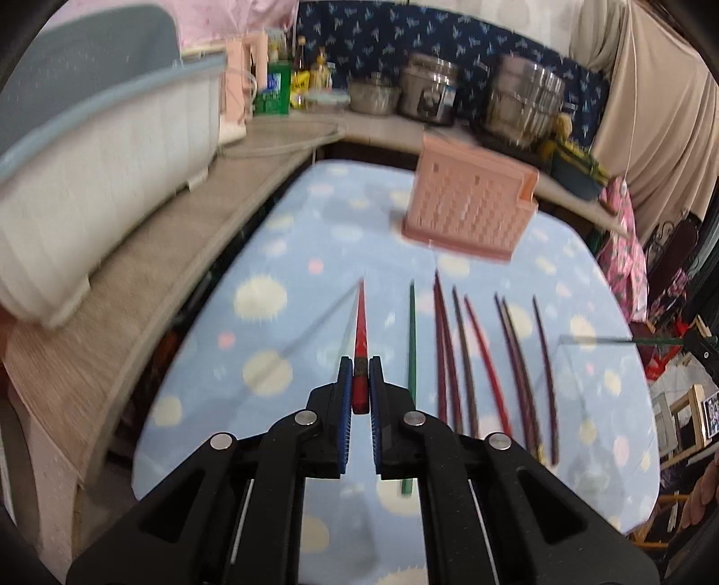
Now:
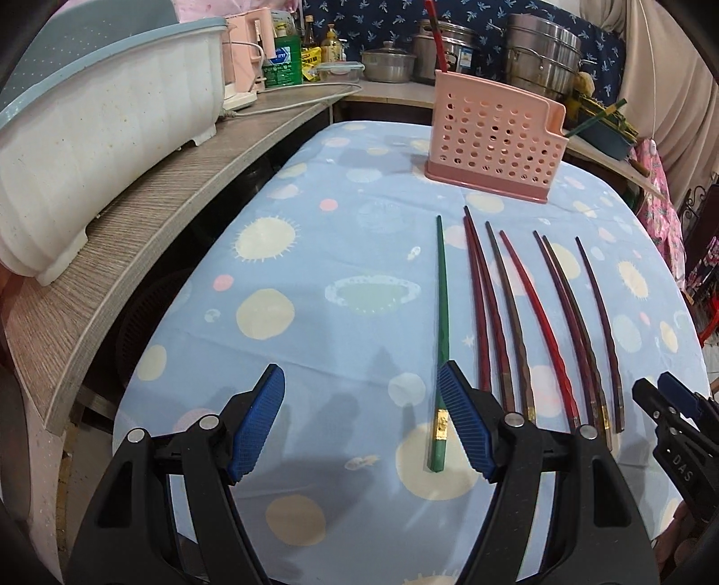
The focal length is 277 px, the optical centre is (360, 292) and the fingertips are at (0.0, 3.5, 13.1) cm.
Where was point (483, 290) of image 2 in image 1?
[445, 355]
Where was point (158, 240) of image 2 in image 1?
[171, 307]
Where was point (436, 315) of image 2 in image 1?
[406, 377]
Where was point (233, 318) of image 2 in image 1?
[240, 376]
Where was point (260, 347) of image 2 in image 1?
[266, 403]
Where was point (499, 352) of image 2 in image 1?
[455, 407]
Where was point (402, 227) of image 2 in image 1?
[380, 291]
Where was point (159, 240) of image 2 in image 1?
[172, 307]
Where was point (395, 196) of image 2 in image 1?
[375, 258]
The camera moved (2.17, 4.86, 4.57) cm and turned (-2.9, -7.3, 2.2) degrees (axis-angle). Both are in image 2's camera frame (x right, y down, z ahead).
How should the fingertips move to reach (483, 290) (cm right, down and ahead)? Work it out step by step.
In image 1: (445, 355)
Lens distortion: too large to triangulate
Depth by eye ~ 21.9 cm
Right of the camera ~ 10.4 cm
Down from the camera ~ -0.1 cm
Offset = (right, down, depth) - fingertips = (10.4, -0.1, 21.9) - (0.0, 3.5, 13.1) = (10.4, -3.6, 8.8) cm
Between the fingers? no
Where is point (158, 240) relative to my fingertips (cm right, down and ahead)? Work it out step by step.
In image 1: (171, 307)
Lens distortion: too large to triangulate
Depth by eye ~ 17.7 cm
Right of the camera ~ -16.3 cm
Down from the camera ~ -4.2 cm
Offset = (right, down, depth) - fingertips = (-16.3, -4.2, 17.7) - (0.0, 3.5, 13.1) = (-16.3, -7.7, 4.6) cm
Between the fingers? no
